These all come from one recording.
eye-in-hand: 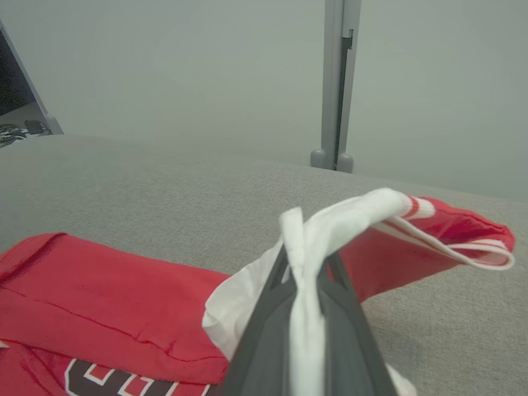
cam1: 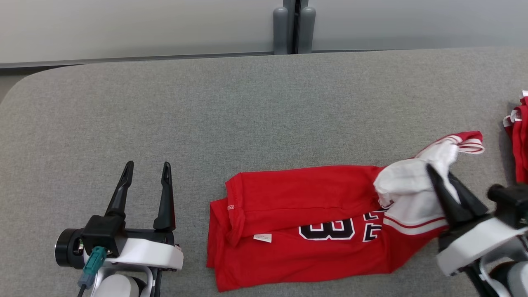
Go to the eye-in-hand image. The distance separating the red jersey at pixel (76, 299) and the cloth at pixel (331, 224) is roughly 228 mm.
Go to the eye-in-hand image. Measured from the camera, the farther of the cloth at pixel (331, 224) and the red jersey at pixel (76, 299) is the red jersey.
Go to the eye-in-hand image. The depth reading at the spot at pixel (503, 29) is 451 mm.
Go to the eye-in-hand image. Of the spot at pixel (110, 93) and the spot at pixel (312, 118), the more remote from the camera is the spot at pixel (110, 93).
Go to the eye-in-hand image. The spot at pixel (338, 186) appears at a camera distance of 381 mm.
